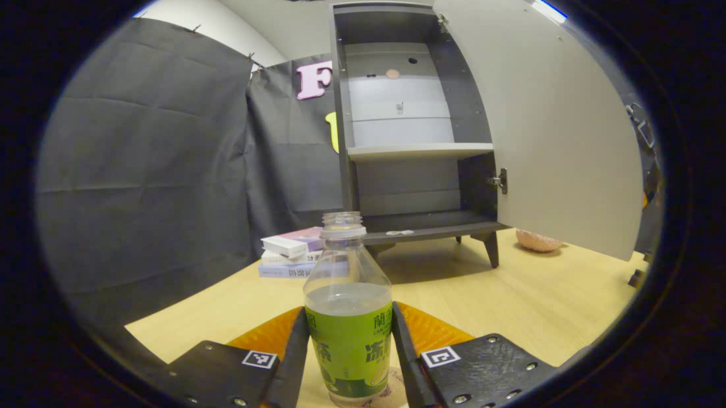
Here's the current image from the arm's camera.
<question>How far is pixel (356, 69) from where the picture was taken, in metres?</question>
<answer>0.66 metres.</answer>
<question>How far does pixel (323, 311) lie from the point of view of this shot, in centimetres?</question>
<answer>11 centimetres.</answer>
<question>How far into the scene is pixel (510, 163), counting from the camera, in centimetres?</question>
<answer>37 centimetres.</answer>
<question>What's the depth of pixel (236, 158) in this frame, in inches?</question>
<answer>37 inches.</answer>
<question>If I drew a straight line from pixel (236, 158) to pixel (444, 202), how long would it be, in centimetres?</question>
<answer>101 centimetres.</answer>
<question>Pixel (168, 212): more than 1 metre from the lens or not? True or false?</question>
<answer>False.</answer>
